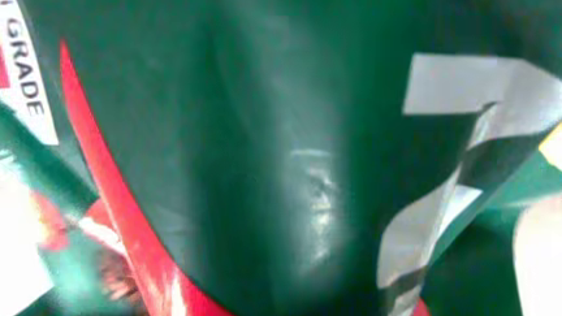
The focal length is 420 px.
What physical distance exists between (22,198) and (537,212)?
0.235m

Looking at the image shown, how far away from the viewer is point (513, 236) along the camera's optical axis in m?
0.152

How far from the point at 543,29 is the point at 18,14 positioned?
0.190 meters

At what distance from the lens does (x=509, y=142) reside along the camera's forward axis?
0.442ft

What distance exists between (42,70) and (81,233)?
0.083 metres

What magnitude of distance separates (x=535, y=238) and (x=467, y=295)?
3.2 centimetres

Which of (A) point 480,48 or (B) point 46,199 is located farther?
(B) point 46,199

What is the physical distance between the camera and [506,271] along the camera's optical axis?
15.6 cm

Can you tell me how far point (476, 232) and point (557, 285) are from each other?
39 mm

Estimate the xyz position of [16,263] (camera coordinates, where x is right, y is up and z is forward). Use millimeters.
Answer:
(-152, -60, 242)

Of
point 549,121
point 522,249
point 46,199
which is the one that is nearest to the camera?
point 549,121

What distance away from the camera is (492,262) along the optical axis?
155 mm

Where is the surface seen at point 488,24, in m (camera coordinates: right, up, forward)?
(0.064, 0.041, 0.129)

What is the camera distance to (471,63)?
13.4cm

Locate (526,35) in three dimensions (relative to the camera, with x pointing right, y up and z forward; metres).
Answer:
(0.075, 0.037, 0.127)

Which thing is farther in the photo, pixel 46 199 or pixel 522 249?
pixel 46 199

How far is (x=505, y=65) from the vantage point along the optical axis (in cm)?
13.2

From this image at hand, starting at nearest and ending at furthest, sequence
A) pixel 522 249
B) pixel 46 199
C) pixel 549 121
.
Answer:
pixel 549 121
pixel 522 249
pixel 46 199

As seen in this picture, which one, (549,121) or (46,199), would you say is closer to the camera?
(549,121)

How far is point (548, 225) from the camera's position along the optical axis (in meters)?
0.148

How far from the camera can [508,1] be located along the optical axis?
4.92 inches

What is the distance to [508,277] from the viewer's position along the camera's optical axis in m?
0.156

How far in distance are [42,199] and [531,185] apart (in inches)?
8.59
